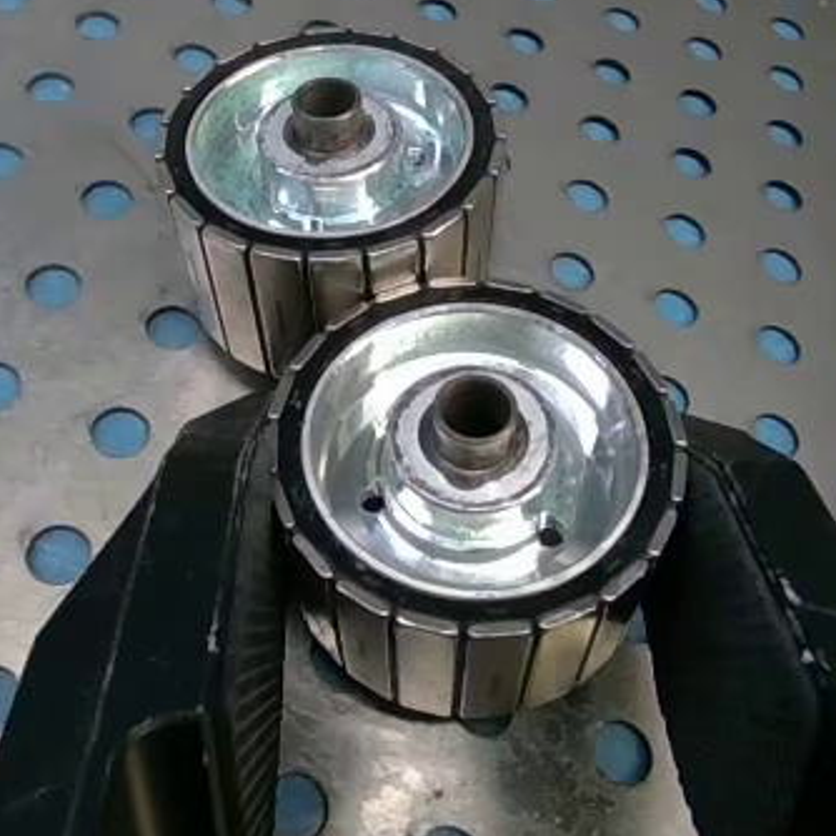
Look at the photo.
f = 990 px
Quick check: width of the ridged silver roller at 336,158 in centimetres?

3.8 centimeters.

So how far away from us is the ridged silver roller at 336,158 in this picture in centimetres?

10.8 centimeters.

